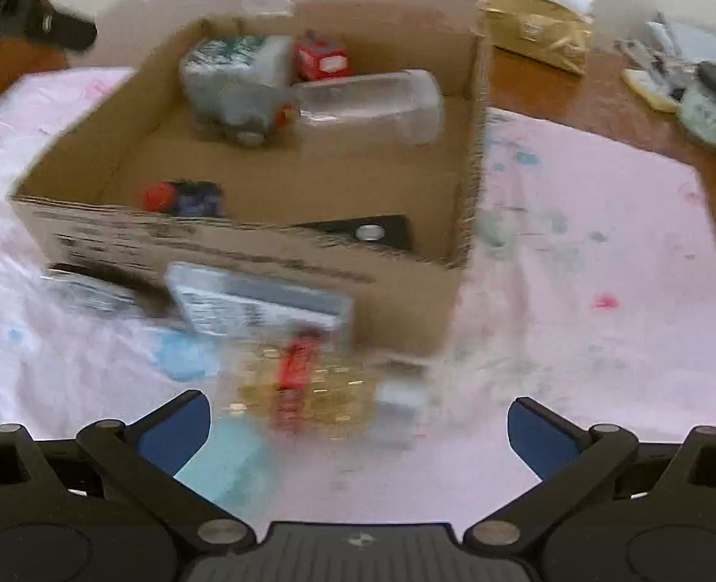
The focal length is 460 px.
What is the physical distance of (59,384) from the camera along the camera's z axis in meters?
0.22

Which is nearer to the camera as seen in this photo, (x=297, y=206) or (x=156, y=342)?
(x=156, y=342)

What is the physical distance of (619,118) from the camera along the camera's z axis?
382mm

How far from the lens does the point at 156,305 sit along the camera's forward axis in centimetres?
23.7

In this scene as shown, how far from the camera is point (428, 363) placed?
23.6 centimetres

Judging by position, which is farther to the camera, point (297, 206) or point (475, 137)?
point (297, 206)

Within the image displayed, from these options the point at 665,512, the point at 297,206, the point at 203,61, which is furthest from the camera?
the point at 203,61

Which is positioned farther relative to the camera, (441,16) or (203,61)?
(441,16)

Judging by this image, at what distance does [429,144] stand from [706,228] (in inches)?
9.48

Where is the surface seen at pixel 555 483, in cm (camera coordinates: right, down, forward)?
(3.3, 3.2, 6.8)

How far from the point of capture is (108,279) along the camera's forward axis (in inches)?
9.71

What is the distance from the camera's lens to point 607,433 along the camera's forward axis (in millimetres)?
85

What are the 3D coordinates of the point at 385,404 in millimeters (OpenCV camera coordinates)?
(11, 46, 184)

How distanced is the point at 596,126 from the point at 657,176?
7.7 cm

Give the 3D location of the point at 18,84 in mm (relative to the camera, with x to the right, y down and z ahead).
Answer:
(-439, -265, 434)

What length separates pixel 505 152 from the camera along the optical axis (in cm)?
33.6

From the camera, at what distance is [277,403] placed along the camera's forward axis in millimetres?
186

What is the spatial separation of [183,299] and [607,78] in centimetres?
49.6

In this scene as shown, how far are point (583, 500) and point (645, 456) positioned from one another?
1.06 inches

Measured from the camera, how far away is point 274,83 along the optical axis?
12.58 inches

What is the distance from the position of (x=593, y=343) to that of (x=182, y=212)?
0.24m

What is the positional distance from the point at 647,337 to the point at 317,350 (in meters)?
0.20

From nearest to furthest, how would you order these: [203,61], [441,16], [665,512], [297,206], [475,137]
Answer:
1. [665,512]
2. [475,137]
3. [297,206]
4. [203,61]
5. [441,16]
